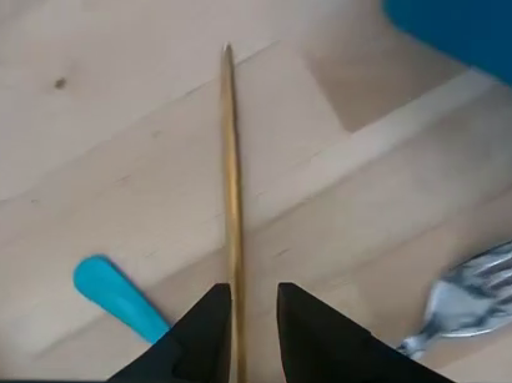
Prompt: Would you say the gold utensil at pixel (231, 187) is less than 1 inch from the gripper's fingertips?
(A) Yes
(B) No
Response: (B)

